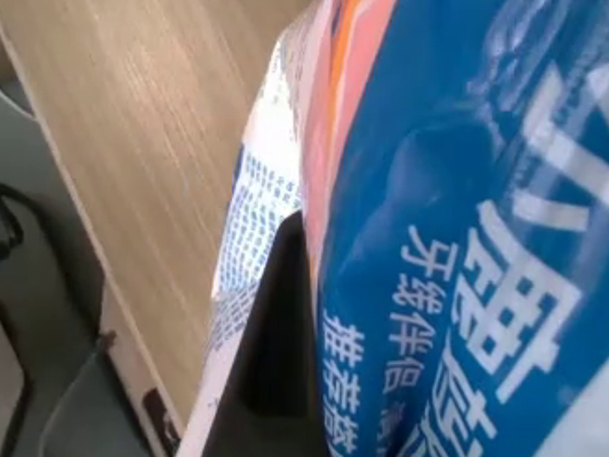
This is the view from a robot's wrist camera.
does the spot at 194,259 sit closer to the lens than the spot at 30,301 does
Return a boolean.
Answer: True
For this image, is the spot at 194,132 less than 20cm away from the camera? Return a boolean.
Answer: False
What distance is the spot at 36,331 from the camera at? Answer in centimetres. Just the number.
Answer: 96.5
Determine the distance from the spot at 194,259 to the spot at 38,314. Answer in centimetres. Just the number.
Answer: 70.8
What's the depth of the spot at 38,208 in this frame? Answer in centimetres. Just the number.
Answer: 102.0
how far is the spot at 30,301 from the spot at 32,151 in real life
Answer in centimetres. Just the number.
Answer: 26.1
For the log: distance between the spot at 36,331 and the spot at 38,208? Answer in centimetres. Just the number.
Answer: 20.6
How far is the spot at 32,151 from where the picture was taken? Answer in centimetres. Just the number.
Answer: 104.4
